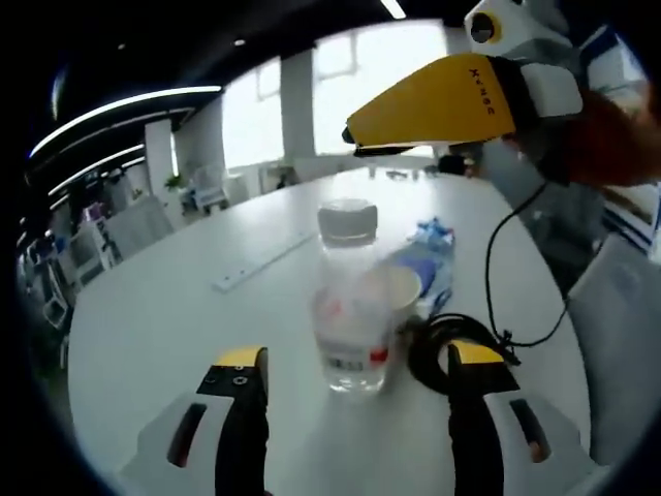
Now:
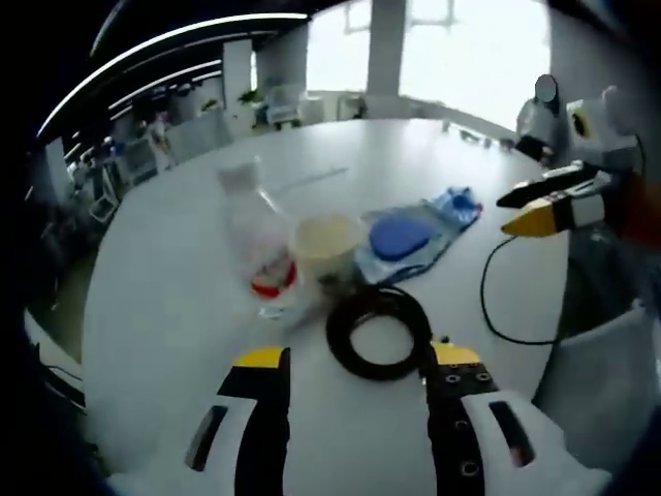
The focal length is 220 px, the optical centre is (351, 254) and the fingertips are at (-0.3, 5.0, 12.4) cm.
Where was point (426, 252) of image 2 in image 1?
[441, 279]
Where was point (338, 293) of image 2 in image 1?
[405, 341]
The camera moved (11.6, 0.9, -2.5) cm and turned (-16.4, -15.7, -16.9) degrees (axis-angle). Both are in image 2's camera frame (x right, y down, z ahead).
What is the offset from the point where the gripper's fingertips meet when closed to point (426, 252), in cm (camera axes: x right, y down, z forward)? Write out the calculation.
Same point in image 1: (441, 279)
Lens distortion: small
With the camera's turn undone = (441, 279) rotated by (16.4, 15.7, 16.9) degrees = (517, 254)
Shift in x = 517 − 426 = 91 px
Pixels from centre = 517 − 351 = 166 px
Depth = (focal length × move right − pixels from centre × move ahead) / shift = (220 × 11.6 − 166 × (-2.5)) / 91 = (2552 − (-415)) / 91 = 2967 / 91 = 32.6 cm
Right of the camera ≈ 11.4 cm
Down from the camera ≈ -0.4 cm
From the fingertips = (right, down, depth) − fingertips = (11.4, -0.4, 32.6) − (-0.3, 5.0, 12.4) = (11.7, -5.4, 20.2) cm
Between the fingers? no
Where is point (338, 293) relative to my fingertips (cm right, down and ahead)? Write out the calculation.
Same point in image 1: (405, 341)
Lens distortion: small
With the camera's turn undone = (405, 341) rotated by (16.4, 15.7, 16.9) degrees = (447, 300)
Shift in x = 447 − 338 = 109 px
Pixels from centre = 447 − 351 = 96 px
Depth = (focal length × move right − pixels from centre × move ahead) / shift = (220 × 11.6 − 96 × (-2.5)) / 109 = (2552 − (-240)) / 109 = 2792 / 109 = 25.6 cm
Right of the camera = (x − centre x) × depth / focal length = (338 − 351) × 25.6 / 220 = -1.5 cm
Down from the camera = (y − centre y) × depth / focal length = (293 − 254) × 25.6 / 220 = 4.5 cm
From the fingertips = (right, down, depth) − fingertips = (-1.5, 4.5, 25.6) − (-0.3, 5.0, 12.4) = (-1.2, -0.5, 13.2) cm
Between the fingers? no
